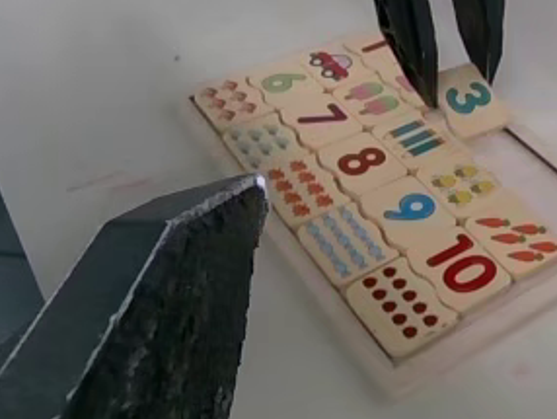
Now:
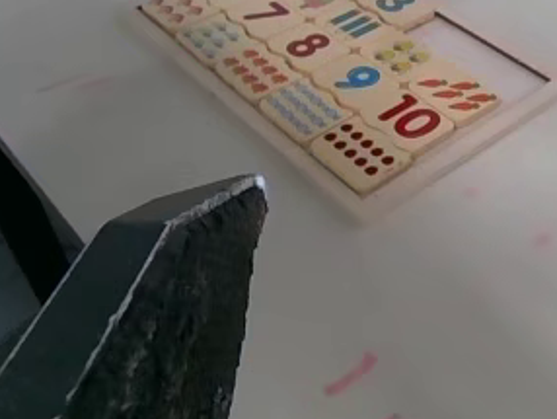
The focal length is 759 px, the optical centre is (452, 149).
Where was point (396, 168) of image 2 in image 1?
[438, 331]
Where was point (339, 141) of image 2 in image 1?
[379, 288]
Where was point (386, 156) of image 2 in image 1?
[429, 315]
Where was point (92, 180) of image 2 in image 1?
hidden
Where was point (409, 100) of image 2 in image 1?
[465, 242]
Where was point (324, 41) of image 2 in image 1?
[379, 158]
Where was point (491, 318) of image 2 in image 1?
out of view
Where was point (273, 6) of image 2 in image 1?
[331, 109]
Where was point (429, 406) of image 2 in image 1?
out of view
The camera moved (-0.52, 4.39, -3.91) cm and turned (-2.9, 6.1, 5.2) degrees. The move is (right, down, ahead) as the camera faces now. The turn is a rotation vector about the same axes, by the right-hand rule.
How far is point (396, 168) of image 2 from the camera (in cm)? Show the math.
Same point in image 1: (438, 331)
Lens distortion: small
Without the rotation = (438, 331) rotated by (2.9, -6.1, -5.2) degrees = (372, 296)
Disparity in y = 296 − 168 = 128 px
Pixels from centre = 296 − 149 = 147 px
Depth = (focal length × move down − pixels from centre × move ahead) ÷ disparity = (759 × 4.39 − 147 × (-3.91)) ÷ 128 = (3332.01 − (-574.77)) ÷ 128 = 3906.78 ÷ 128 = 30.5 cm
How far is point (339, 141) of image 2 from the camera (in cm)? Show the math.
Same point in image 1: (379, 288)
Lens distortion: small
Without the rotation = (379, 288) rotated by (2.9, -6.1, -5.2) degrees = (309, 260)
Disparity in y = 260 − 141 = 119 px
Pixels from centre = 260 − 149 = 111 px
Depth = (focal length × move down − pixels from centre × move ahead) ÷ disparity = (759 × 4.39 − 111 × (-3.91)) ÷ 119 = (3332.01 − (-434.01)) ÷ 119 = 3766.02 ÷ 119 = 31.6 cm
